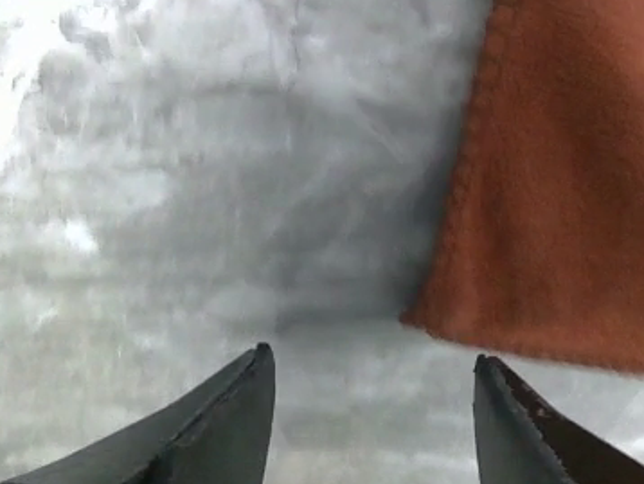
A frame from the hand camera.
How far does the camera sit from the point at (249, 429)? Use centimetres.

Approximately 12.5 centimeters

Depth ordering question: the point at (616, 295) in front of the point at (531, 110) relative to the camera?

No

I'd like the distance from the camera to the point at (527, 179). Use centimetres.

Approximately 13.5 centimeters

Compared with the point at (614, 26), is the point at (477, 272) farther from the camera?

Yes

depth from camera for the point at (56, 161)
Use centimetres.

Approximately 13.4 centimeters

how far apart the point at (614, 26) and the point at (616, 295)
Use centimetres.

Approximately 6.4 centimeters

